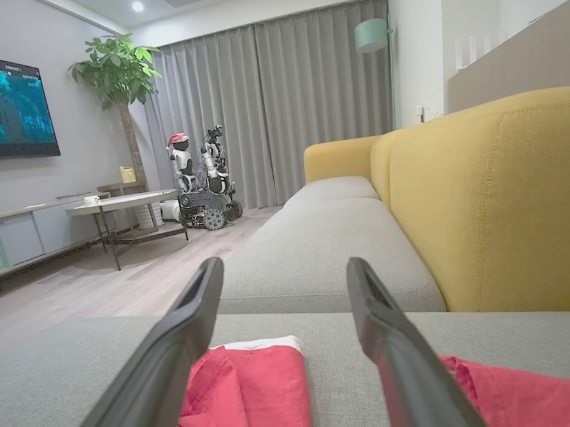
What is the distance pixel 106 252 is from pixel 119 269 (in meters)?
0.683

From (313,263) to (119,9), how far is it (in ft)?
12.907

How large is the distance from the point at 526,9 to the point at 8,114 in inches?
126.11

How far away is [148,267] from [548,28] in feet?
7.202

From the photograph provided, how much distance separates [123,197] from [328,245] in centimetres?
216.4

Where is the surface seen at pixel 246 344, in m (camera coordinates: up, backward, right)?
(-0.147, -0.340, -0.043)

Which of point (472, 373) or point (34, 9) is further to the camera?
point (34, 9)

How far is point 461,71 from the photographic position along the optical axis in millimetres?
1469

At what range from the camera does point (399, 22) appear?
278.4 cm

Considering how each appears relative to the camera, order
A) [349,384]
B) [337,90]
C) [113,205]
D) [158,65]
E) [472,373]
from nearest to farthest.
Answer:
[472,373] < [349,384] < [113,205] < [337,90] < [158,65]

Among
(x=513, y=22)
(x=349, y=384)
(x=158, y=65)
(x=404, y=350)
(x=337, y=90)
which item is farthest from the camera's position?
(x=158, y=65)

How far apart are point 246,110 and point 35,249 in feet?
8.425

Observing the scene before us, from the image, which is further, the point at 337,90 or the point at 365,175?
the point at 337,90

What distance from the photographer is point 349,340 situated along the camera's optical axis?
402 mm

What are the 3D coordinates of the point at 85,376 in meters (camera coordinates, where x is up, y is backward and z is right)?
(-0.216, -0.391, -0.265)

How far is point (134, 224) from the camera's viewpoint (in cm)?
334.7

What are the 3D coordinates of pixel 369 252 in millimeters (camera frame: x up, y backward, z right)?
(-99, -776, 209)

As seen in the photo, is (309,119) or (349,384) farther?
(309,119)

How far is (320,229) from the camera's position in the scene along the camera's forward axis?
1.044 m

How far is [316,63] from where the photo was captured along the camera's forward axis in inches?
139.84

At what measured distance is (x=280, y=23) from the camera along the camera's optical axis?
356.4 centimetres

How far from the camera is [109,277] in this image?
6.521 feet

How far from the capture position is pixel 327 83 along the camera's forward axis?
356.1 centimetres
